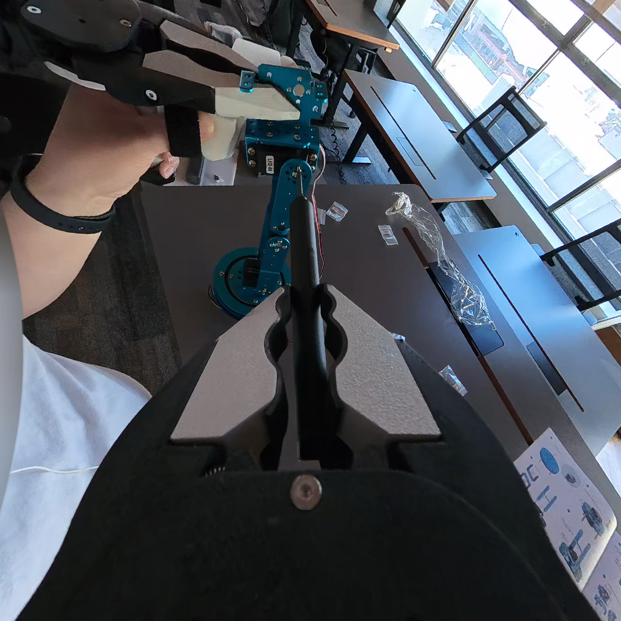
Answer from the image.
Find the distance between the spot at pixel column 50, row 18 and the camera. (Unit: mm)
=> around 139mm
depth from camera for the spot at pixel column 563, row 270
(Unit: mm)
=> around 1913mm
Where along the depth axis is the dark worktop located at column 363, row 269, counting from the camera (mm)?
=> around 586mm
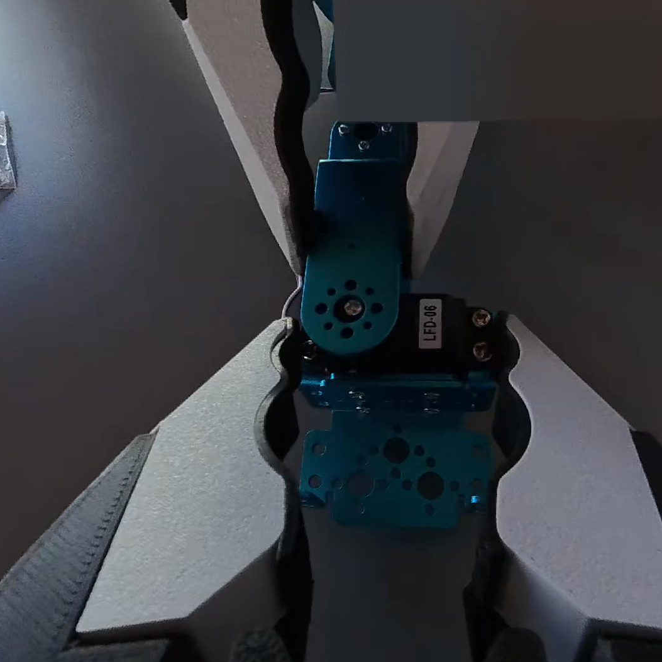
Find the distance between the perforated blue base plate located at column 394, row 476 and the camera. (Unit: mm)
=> around 147mm
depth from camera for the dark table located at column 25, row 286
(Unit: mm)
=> around 228mm
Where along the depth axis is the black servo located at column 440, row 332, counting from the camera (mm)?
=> around 135mm
